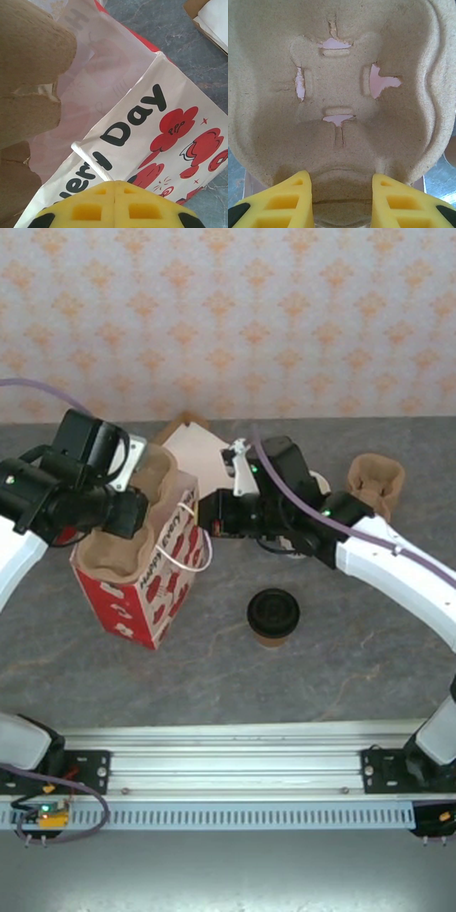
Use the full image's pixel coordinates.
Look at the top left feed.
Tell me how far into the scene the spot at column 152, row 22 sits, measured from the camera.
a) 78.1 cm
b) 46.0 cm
b) 46.0 cm
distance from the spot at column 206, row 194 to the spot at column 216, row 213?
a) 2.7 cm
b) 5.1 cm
a) 2.7 cm
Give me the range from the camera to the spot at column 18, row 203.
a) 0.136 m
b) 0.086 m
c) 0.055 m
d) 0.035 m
a) 0.136 m
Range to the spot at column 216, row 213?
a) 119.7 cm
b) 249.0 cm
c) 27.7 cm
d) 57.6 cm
c) 27.7 cm
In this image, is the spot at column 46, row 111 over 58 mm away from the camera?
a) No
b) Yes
b) Yes
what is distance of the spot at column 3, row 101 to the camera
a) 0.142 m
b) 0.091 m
b) 0.091 m
